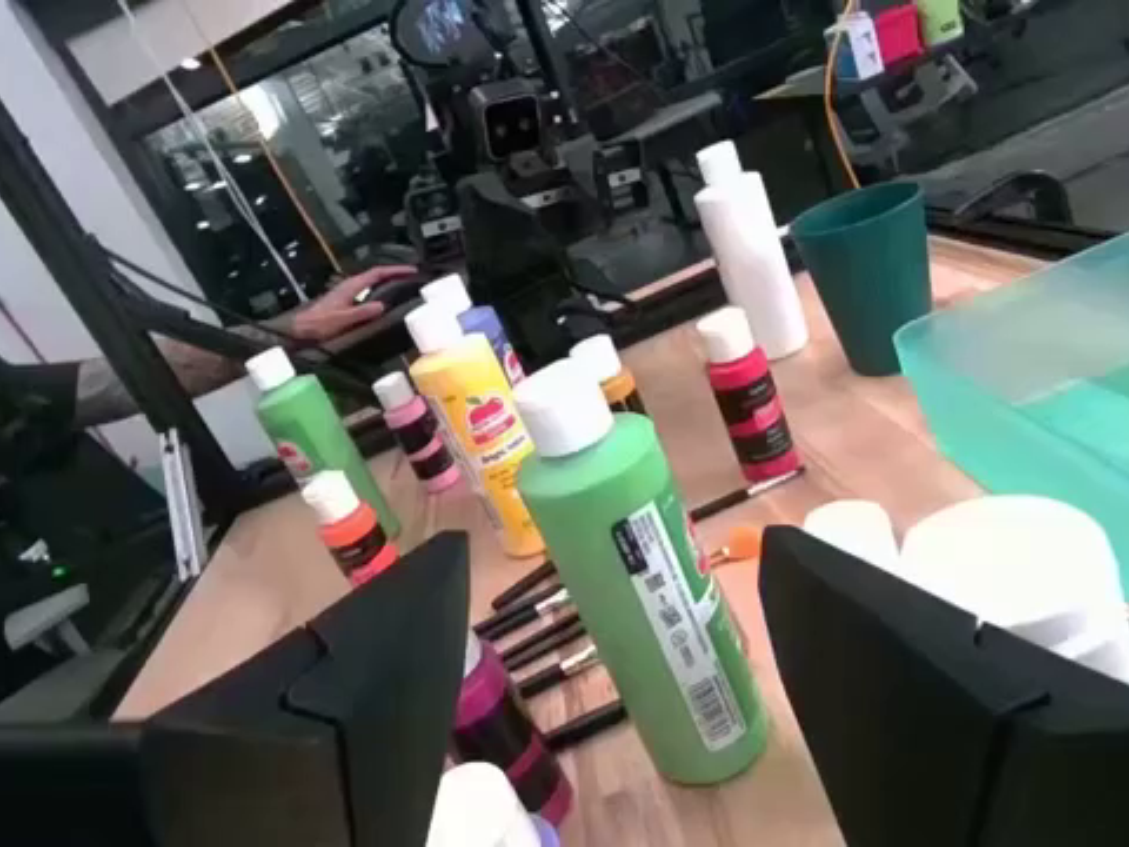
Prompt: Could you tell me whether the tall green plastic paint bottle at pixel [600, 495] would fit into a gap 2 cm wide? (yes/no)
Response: No.

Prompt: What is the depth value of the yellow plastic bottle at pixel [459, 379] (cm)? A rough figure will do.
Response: That's 43 cm.

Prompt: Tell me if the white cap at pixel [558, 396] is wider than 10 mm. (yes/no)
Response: Yes.

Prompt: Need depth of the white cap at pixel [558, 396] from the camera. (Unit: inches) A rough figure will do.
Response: I'd estimate 9 in.

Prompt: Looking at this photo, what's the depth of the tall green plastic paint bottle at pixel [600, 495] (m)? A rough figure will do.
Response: About 0.23 m from the camera.

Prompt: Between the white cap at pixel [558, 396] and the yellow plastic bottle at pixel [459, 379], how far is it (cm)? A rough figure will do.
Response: Estimated: 21 cm.

